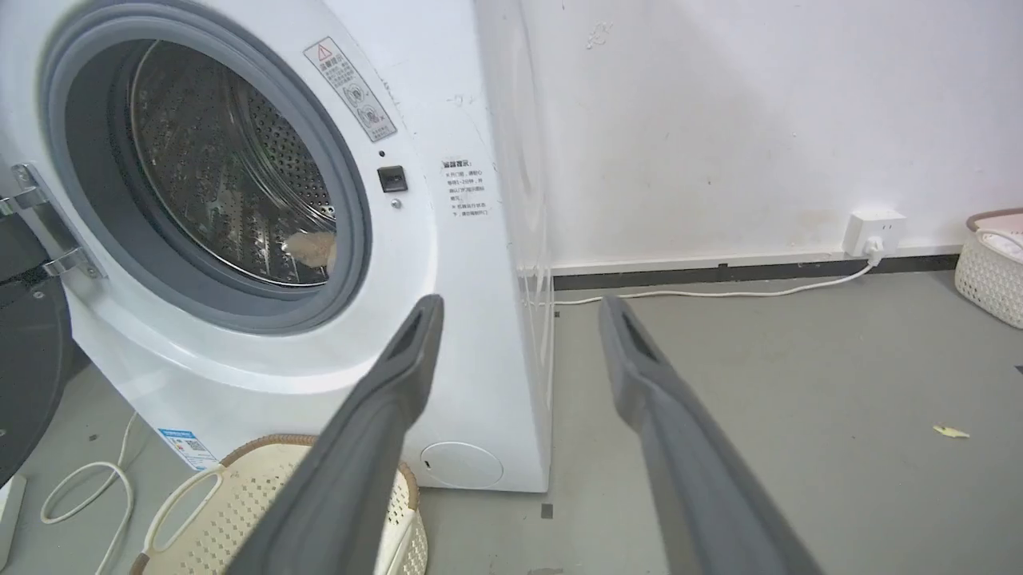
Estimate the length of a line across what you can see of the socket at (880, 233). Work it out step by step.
Physical span: about 11.0 cm
Edges: (846, 232), (903, 235)
Span in the image = sqrt((903 - 846)^2 + (235 - 232)^2) = 57 px
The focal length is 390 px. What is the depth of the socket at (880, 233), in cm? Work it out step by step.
Depth = focal length * physical span / span in the image = 390 * 11.0 / 57 = 75.3 cm
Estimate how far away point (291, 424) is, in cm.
52.7
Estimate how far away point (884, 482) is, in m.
0.506
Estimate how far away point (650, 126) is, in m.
0.755
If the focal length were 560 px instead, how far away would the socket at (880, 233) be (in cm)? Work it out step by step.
Depth = focal length * physical span / span in the image = 560 * 11.0 / 57 = 108.1 cm
